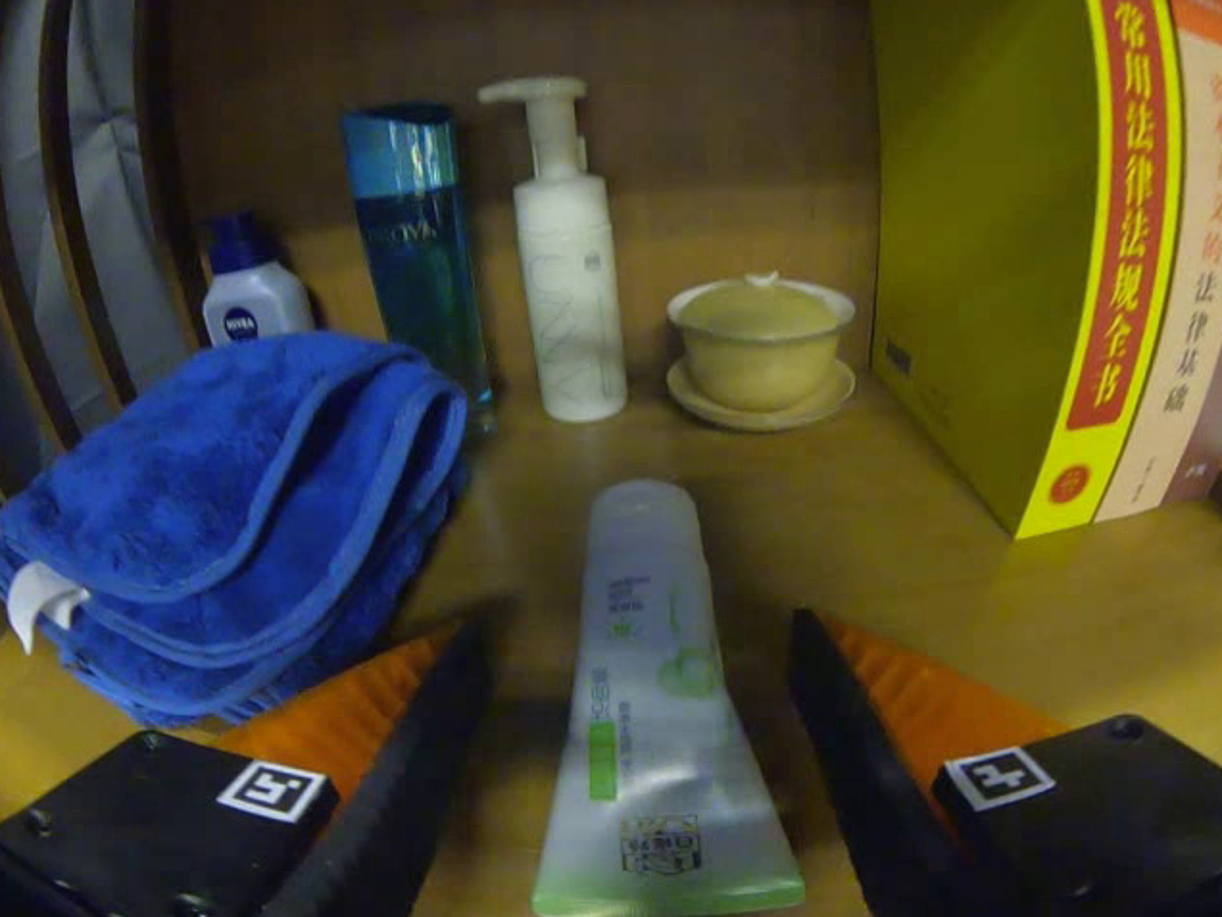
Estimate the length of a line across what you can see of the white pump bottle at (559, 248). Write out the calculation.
Physical size ≈ 4.4 cm
Opposite edges: (519, 257), (611, 238)
Size in the image = √((611 - 519)² + (257 - 238)²) = 94 px
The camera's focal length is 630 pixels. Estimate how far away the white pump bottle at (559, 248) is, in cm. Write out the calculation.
Distance = focal length × physical size / size in the image = 630 × 4.4 / 94 = 29.5 cm
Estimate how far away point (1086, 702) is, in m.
0.130
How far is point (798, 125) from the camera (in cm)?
28.8
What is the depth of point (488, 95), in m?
0.244
